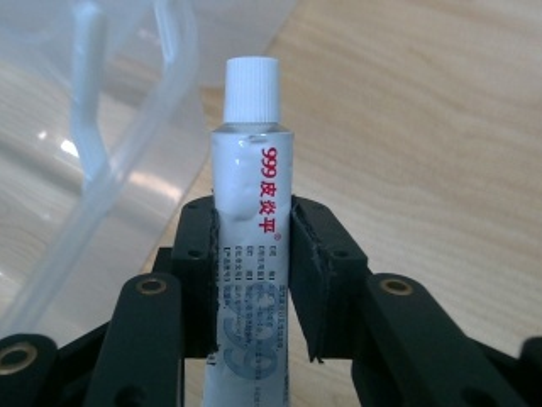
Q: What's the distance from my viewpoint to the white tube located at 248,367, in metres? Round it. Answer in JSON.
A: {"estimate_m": 0.09}
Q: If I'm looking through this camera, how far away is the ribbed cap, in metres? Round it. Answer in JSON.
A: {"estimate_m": 0.09}
